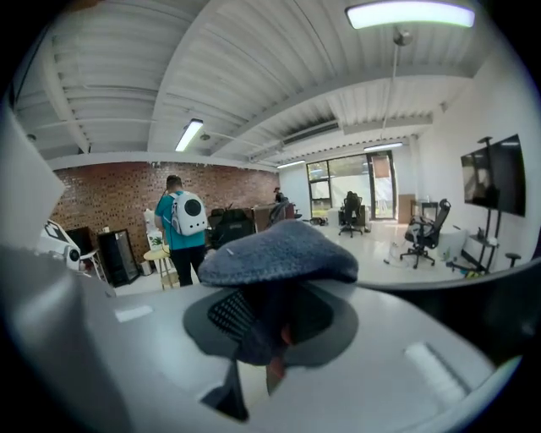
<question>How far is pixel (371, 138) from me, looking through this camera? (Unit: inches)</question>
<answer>127.1 inches</answer>
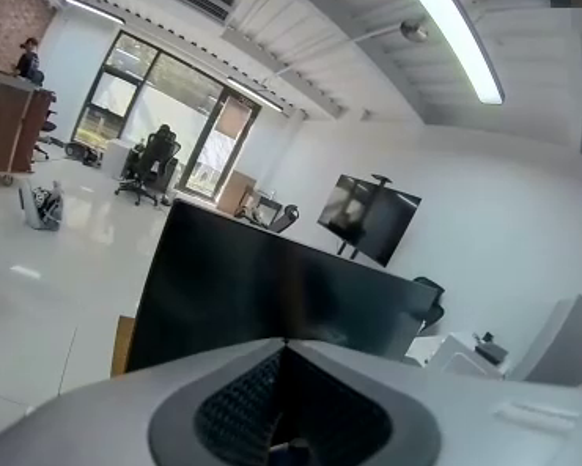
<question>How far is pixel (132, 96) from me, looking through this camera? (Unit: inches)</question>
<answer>154.7 inches</answer>
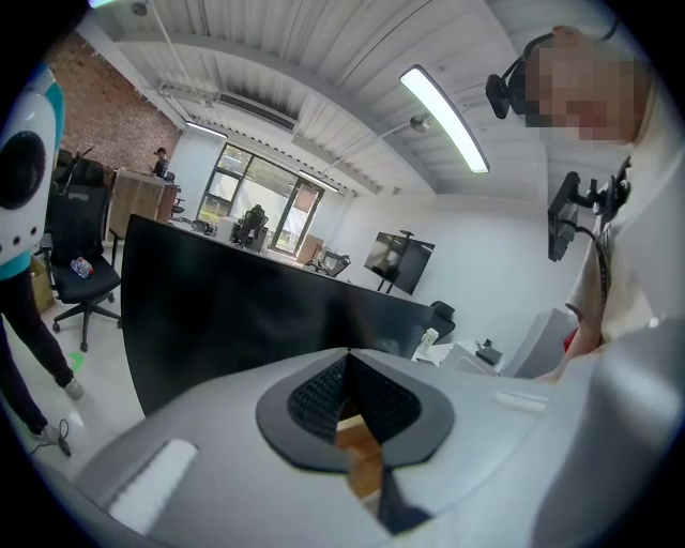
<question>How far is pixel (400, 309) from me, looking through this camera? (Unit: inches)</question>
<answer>13.2 inches</answer>
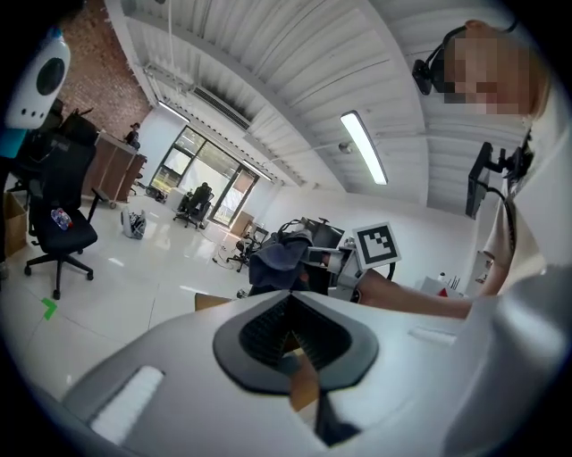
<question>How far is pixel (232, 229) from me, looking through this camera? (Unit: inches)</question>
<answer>202.5 inches</answer>
